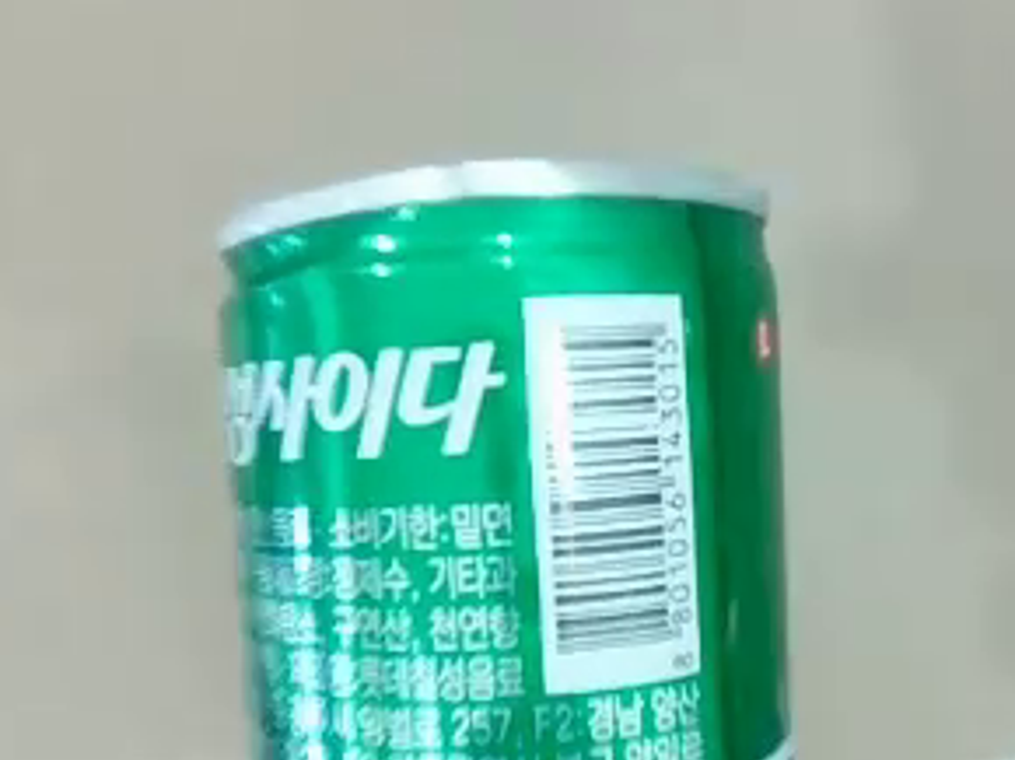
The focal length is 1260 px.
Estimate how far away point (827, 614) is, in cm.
36.3
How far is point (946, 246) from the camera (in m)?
0.318
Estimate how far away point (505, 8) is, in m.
0.329
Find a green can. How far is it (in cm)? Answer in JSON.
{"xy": [509, 446], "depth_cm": 9.2}
